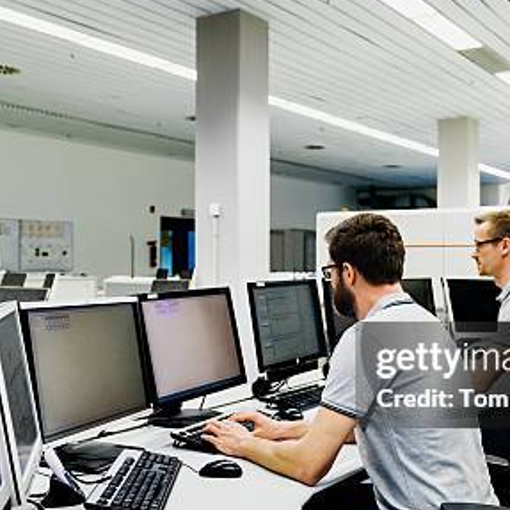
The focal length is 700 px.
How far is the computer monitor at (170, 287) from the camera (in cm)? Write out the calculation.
Opposite edges: (151, 286), (189, 285)
Physical span ~ 33.6 cm
Apparent span = sqrt((189 - 151)**2 + (286 - 285)**2) = 38 px
Depth = focal length * physical span / apparent span = 700 * 33.6 / 38 = 618.9 cm
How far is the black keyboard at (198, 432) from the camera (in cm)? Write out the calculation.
Opposite edges: (177, 447), (247, 422)
Physical span ~ 23.4 cm
Apparent span = sqrt((247 - 177)**2 + (447 - 422)**2) = 74 px
Depth = focal length * physical span / apparent span = 700 * 23.4 / 74 = 221.4 cm
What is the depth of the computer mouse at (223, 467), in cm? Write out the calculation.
Opposite edges: (197, 470), (242, 470)
Physical span ~ 12.4 cm
Apparent span = 242 - 197 = 45 px
Depth = focal length * physical span / apparent span = 700 * 12.4 / 45 = 192.9 cm
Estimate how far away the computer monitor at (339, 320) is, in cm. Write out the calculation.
Opposite edges: (323, 278), (331, 352)
Physical span ~ 36.7 cm
Apparent span = sqrt((331 - 323)**2 + (352 - 278)**2) = 74 px
Depth = focal length * physical span / apparent span = 700 * 36.7 / 74 = 347.2 cm
